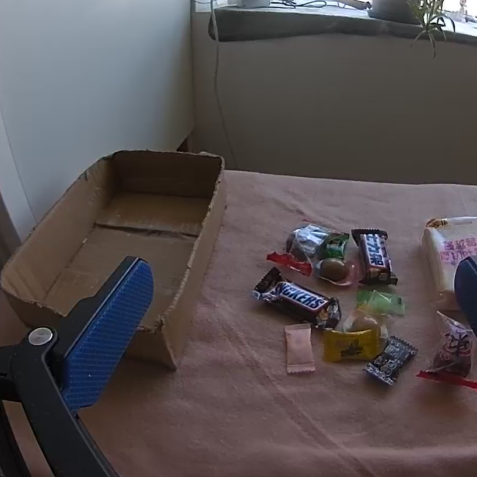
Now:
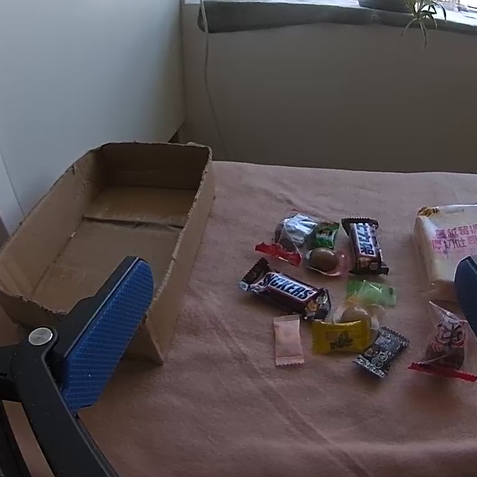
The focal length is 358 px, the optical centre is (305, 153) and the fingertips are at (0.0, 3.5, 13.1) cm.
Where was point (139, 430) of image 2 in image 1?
[151, 433]
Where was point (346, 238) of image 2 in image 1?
[356, 248]
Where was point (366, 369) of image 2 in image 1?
[376, 376]
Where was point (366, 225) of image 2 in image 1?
[376, 236]
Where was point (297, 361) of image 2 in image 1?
[308, 368]
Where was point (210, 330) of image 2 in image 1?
[223, 338]
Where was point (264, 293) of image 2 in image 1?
[276, 301]
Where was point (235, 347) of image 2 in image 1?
[247, 354]
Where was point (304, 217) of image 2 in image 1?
[315, 227]
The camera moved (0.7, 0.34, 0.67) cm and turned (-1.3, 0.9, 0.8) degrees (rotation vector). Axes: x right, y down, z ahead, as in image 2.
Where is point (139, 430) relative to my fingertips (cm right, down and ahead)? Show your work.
In image 1: (151, 433)
Lens distortion: too large to triangulate
Depth by eye ≈ 17.1 cm
Right of the camera ≈ -11.4 cm
Down from the camera ≈ 19.0 cm
From the fingertips = (right, down, depth) − fingertips = (-11.4, 19.0, 17.1) − (0.0, 3.5, 13.1) = (-11.4, 15.5, 4.0) cm
If I closed now, would that point be between the fingertips? no
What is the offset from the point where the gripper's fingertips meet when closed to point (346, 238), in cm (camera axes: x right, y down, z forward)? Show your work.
In image 1: (356, 248)
Lens distortion: small
With the camera's turn undone = (356, 248) rotated by (1.3, -0.9, -0.8) degrees = (351, 238)
Shift in x = 351 − 346 = 5 px, too small to triangulate
Depth by eye ≈ 38.0 cm
Right of the camera ≈ 4.4 cm
Down from the camera ≈ 9.2 cm
From the fingertips = (right, down, depth) − fingertips = (4.4, 9.2, 38.0) − (0.0, 3.5, 13.1) = (4.4, 5.7, 24.9) cm
If I closed now, would that point be between the fingertips? no
